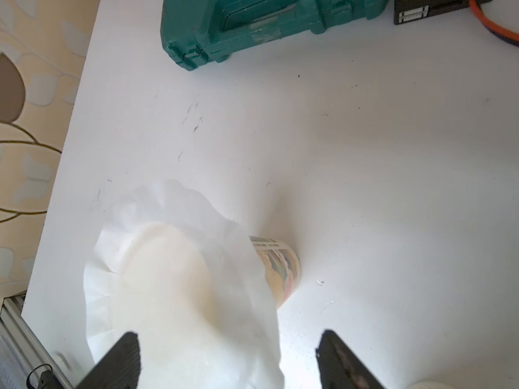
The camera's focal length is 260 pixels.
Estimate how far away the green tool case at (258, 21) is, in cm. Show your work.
Physical size ≈ 21.4 cm
Edge pixels: (161, 21), (350, 21)
Size in pixels = 350 − 161 = 189 px
Distance from the camera = focal length × physical size / size in pixels = 260 × 21.4 / 189 = 29.4 cm
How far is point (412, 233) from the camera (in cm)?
21.9
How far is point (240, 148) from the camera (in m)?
0.311
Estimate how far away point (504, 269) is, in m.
0.189
